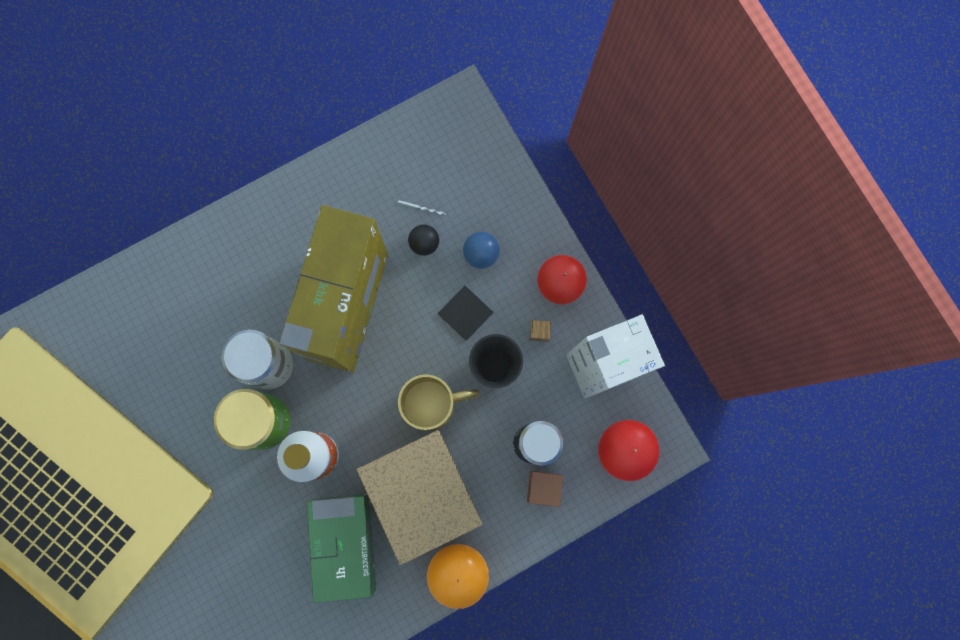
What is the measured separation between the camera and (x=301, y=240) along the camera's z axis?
1.223m

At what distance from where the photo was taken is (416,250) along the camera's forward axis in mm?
1193

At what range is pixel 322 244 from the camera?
3.359ft

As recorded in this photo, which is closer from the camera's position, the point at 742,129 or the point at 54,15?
the point at 742,129

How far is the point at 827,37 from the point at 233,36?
4.445ft

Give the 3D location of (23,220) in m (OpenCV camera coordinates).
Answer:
(-0.995, -0.217, 1.922)

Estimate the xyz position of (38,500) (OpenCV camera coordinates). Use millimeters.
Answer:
(-577, 236, 1152)

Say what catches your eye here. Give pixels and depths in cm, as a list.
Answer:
- box (419, 497): 109.3 cm
- cup (496, 361): 120.0 cm

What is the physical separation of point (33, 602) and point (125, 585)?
0.111 m

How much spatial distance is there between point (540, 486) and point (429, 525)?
0.155 m

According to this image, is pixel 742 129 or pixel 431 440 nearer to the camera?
pixel 431 440

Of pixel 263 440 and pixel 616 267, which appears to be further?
pixel 616 267

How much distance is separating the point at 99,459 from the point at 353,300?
42.8cm

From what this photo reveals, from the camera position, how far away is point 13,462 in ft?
3.800

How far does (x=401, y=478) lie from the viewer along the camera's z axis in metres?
1.095

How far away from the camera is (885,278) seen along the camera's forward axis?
105.3 cm

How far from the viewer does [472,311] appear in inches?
47.54

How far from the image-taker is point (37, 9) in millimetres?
1992
